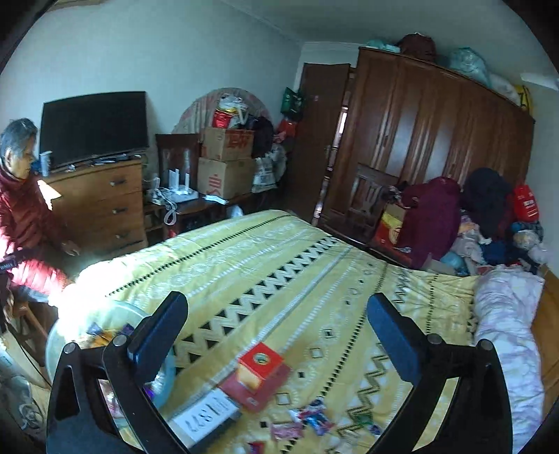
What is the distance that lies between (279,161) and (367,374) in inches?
93.22

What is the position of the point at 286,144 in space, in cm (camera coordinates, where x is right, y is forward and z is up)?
(10.1, 255.8, 110.4)

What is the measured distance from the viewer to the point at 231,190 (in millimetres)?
1743

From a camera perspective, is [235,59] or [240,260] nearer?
[240,260]

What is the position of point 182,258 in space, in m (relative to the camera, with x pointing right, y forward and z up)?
(-0.400, 0.825, -0.108)

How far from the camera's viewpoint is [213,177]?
5.412ft

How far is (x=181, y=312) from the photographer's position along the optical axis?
93 mm

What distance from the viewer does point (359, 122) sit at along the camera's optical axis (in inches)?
67.15

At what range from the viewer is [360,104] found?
1639mm

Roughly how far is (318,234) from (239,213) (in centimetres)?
90.3

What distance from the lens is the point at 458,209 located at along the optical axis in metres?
1.13

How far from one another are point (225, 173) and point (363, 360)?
1528 millimetres

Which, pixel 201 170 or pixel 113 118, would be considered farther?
pixel 201 170

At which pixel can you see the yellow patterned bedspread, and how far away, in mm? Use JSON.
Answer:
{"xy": [279, 265], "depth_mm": 947}

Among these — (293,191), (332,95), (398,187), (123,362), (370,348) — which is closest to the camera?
(123,362)

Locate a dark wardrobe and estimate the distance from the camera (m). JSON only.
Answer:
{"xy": [436, 139], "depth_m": 1.339}

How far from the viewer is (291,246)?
1106 millimetres

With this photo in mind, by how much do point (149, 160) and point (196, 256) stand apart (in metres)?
1.10

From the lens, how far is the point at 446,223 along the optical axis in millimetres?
1151

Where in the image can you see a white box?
[205, 419]
